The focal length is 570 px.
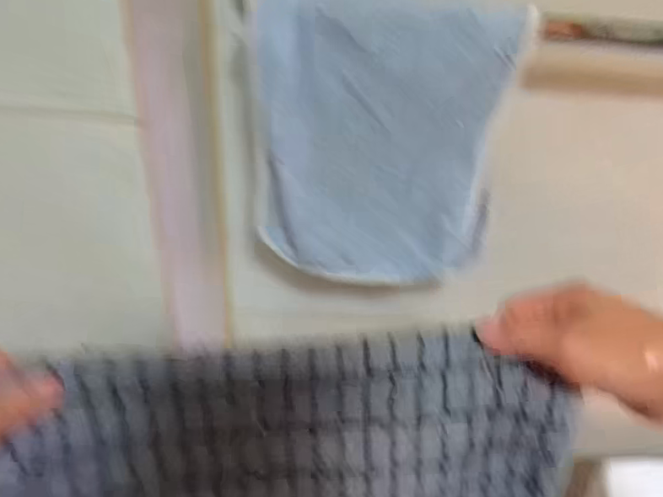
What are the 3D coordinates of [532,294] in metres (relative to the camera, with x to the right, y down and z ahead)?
(0.108, 0.025, 0.303)

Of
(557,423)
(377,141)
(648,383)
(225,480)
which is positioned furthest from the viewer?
(377,141)

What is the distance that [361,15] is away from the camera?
37.0 cm

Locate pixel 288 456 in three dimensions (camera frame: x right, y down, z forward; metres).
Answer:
(-0.024, 0.115, 0.318)

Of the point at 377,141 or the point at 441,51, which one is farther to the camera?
the point at 377,141

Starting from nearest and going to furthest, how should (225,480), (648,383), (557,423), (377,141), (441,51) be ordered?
1. (648,383)
2. (557,423)
3. (225,480)
4. (441,51)
5. (377,141)

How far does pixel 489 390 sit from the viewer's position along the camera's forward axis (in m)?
0.300

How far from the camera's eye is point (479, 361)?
0.302 metres

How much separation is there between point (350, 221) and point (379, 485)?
8.66 inches

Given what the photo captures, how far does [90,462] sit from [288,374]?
109 mm

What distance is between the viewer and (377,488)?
0.319 metres

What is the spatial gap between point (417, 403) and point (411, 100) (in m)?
0.215

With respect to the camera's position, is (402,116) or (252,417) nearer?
(252,417)

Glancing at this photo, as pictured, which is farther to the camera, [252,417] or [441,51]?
[441,51]

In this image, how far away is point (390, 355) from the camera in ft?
1.011

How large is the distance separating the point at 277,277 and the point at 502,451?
0.286 m

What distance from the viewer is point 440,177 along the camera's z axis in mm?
445

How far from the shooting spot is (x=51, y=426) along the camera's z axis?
288 millimetres

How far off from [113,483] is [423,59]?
0.317 meters

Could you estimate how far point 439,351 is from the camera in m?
0.308

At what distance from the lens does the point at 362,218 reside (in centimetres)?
47.4

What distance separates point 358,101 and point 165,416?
24.5cm

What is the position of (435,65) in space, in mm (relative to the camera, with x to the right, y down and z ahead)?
(71, -125, 387)
